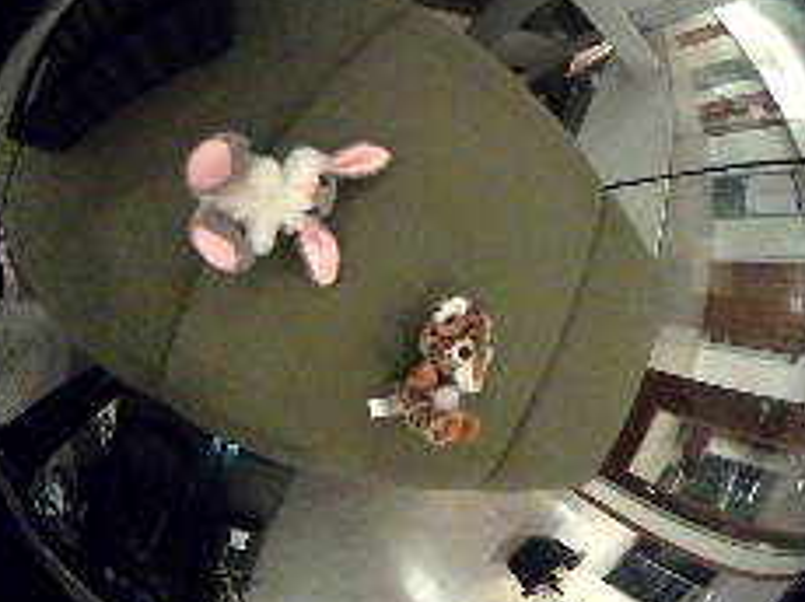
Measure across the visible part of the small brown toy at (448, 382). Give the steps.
Real size ≈ 14.9 cm
Edge pixels: (417, 429), (490, 322)
Size in pixels = √((490 - 417)² + (429 - 322)²) = 130 px
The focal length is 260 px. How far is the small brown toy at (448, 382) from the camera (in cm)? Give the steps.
Depth = focal length × real size / size in pixels = 260 × 14.9 / 130 = 29.8 cm
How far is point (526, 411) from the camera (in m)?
0.456
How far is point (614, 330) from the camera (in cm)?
57.3
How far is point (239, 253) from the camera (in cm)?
20.4
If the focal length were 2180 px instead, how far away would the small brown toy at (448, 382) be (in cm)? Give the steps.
Depth = focal length × real size / size in pixels = 2180 × 14.9 / 130 = 249.9 cm
